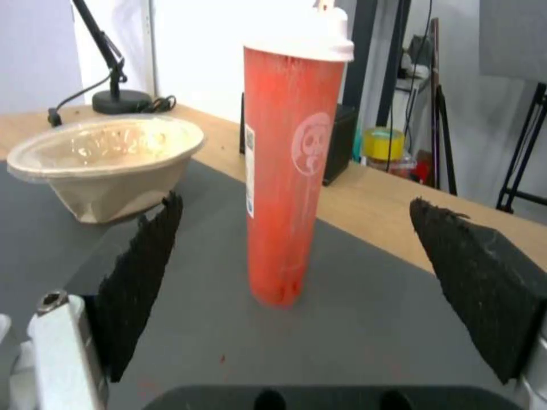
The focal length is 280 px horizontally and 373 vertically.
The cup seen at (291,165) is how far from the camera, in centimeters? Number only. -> 21.1
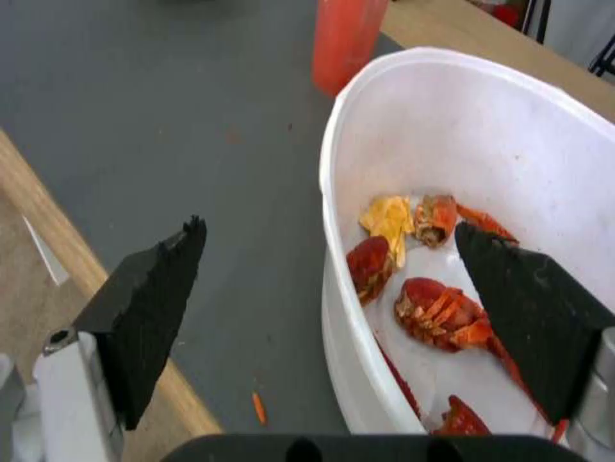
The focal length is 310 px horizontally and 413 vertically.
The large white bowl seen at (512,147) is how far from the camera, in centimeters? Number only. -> 22.8
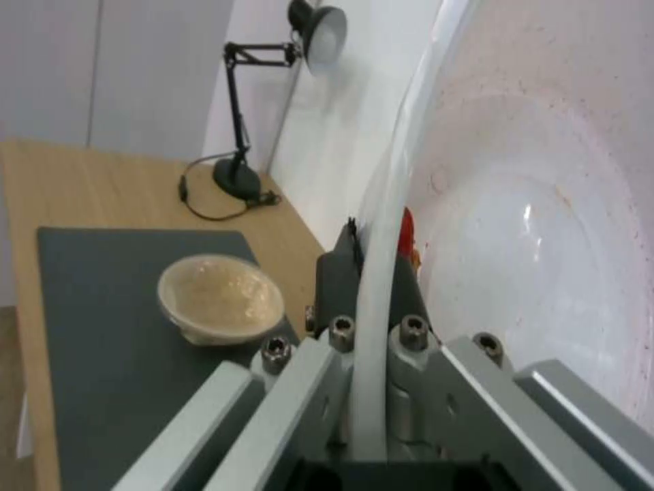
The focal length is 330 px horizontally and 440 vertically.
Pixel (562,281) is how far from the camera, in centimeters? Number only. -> 19.0
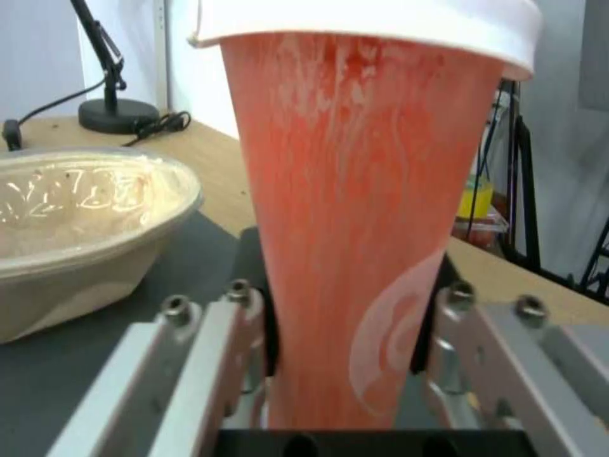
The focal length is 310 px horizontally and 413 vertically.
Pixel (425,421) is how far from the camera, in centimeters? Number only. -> 21.8
